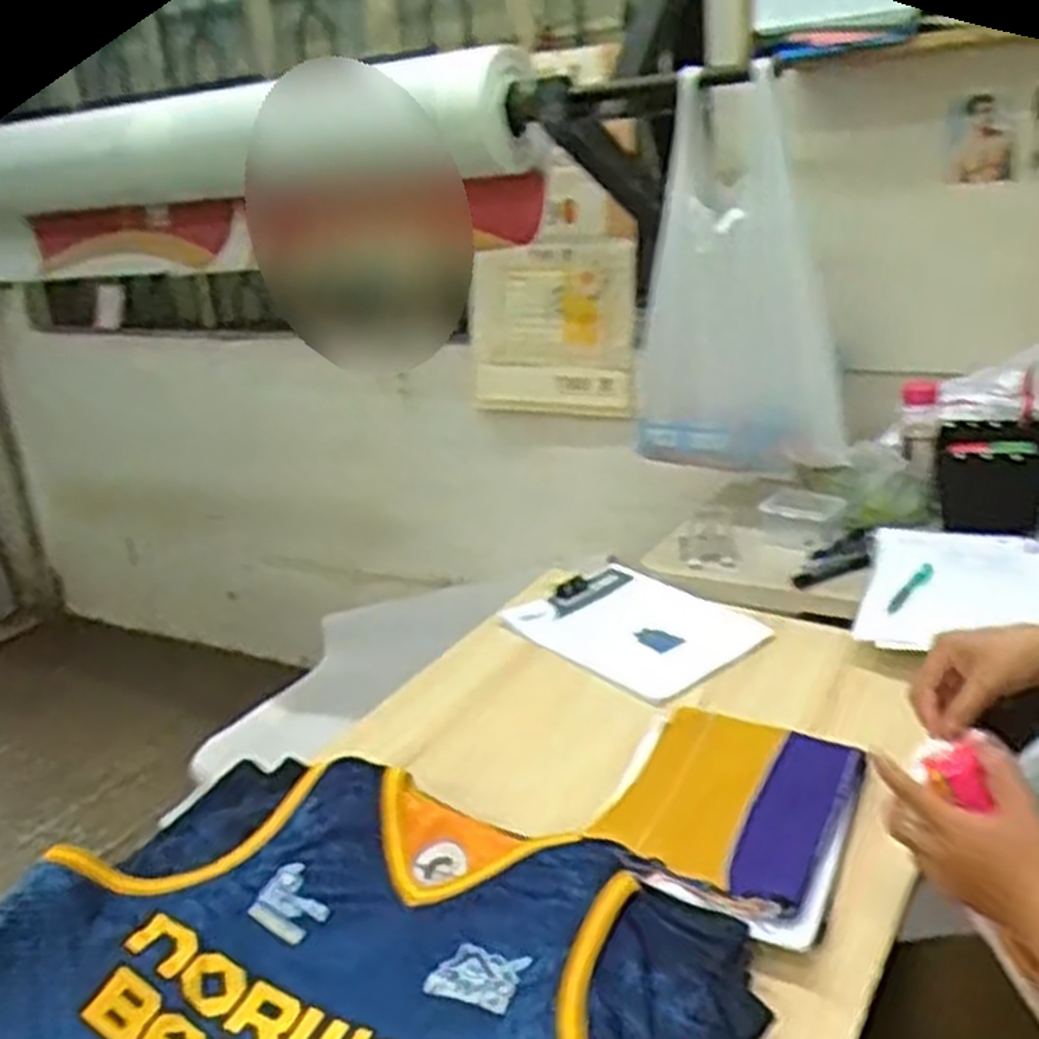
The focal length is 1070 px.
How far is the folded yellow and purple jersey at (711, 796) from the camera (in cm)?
101.8
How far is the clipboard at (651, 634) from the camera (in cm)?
138.2
